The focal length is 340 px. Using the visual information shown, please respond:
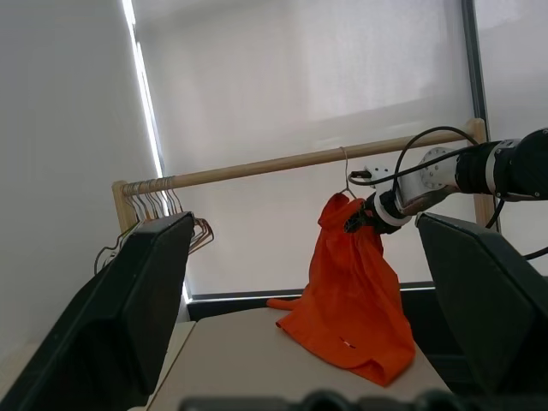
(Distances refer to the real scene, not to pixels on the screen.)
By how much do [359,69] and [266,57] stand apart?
1.082 ft

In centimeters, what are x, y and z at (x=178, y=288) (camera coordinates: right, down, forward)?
(-2.5, 2.2, 9.1)

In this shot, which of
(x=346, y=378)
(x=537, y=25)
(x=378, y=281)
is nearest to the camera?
(x=346, y=378)

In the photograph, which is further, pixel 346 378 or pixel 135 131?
pixel 135 131

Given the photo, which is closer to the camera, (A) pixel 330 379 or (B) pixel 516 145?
(B) pixel 516 145

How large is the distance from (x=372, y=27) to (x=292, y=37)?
275 mm

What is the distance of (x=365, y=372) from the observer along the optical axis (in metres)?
0.463

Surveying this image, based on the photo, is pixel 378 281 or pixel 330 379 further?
pixel 378 281

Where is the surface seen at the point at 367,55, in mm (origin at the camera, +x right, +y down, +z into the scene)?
(326, -521, 1152)

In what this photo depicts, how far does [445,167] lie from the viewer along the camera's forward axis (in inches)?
16.43

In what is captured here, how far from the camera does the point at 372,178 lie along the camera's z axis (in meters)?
0.543

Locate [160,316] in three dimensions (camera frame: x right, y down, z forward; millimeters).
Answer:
(-26, 25, 77)

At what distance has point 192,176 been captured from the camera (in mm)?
801

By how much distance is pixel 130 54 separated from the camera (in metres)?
1.257

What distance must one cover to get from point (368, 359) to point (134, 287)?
49.8cm

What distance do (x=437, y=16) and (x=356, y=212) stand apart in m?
0.896

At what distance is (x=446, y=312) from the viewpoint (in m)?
0.091

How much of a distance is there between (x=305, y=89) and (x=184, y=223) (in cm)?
119.8

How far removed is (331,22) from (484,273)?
49.96 inches

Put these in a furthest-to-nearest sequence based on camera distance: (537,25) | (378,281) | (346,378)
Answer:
(537,25) > (378,281) > (346,378)

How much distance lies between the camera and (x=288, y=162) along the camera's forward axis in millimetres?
722

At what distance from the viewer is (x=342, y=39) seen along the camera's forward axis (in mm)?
1156

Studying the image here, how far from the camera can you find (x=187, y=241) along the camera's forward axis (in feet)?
0.321
